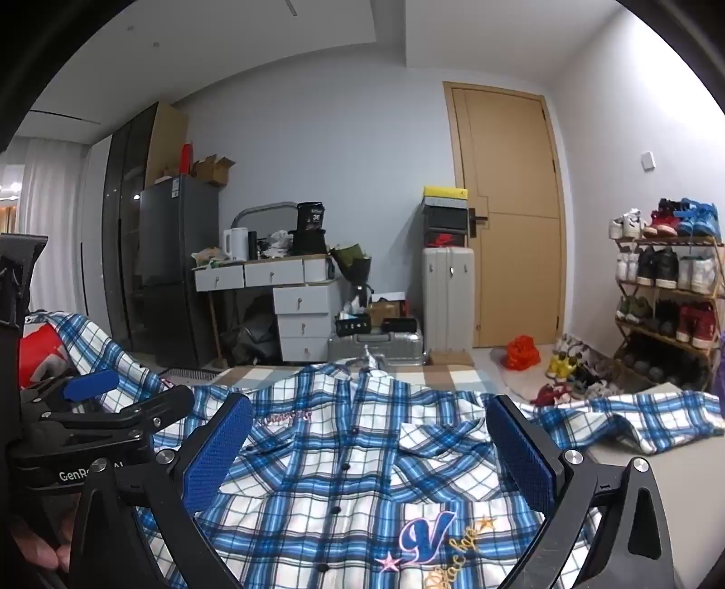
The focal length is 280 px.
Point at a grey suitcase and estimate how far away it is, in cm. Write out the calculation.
Pixel: (396, 348)
Opposite edges: (327, 347), (422, 347)
Apparent size = 422 − 327 = 95 px
True size ≈ 45.6 cm
Distance from the camera = focal length × true size / apparent size = 280 × 45.6 / 95 = 134.4 cm
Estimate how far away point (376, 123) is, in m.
1.696
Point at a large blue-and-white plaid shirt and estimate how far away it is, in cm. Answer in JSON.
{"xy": [366, 479], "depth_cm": 30.0}
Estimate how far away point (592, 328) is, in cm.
148.7
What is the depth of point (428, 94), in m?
1.603
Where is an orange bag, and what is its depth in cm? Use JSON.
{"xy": [522, 354], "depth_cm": 153.7}
